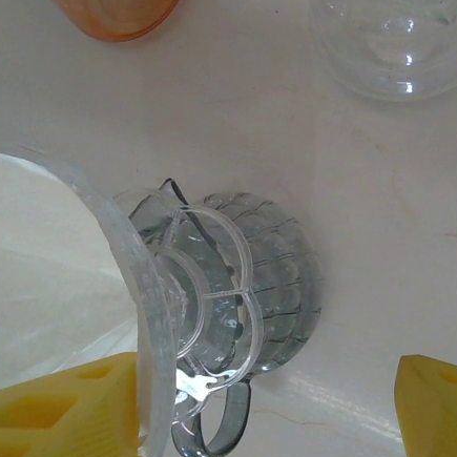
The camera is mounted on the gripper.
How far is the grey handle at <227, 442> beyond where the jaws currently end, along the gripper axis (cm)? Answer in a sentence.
In the gripper's forward direction, the gap from the tips to the grey handle at <227, 442> measures 7.3 centimetres.
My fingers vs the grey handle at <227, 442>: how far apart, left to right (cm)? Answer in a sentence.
The lateral shift required before the jaws line up with the grey handle at <227, 442> is 2.4 centimetres to the left.
